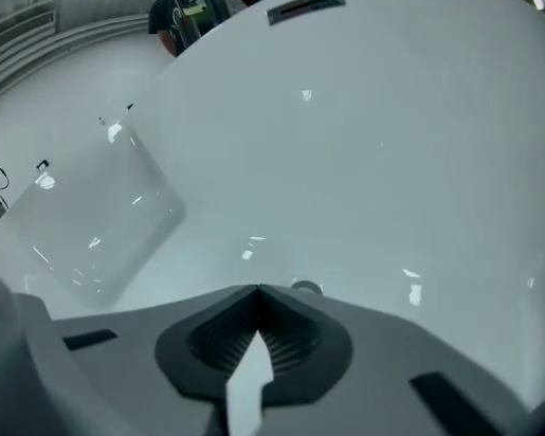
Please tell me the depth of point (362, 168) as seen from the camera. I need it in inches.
7.7 inches

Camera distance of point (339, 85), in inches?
6.0 inches

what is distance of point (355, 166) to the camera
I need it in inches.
7.8 inches

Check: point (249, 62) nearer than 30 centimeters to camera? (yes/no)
yes

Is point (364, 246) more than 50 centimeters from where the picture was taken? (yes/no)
no

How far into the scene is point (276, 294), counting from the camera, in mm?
91 millimeters

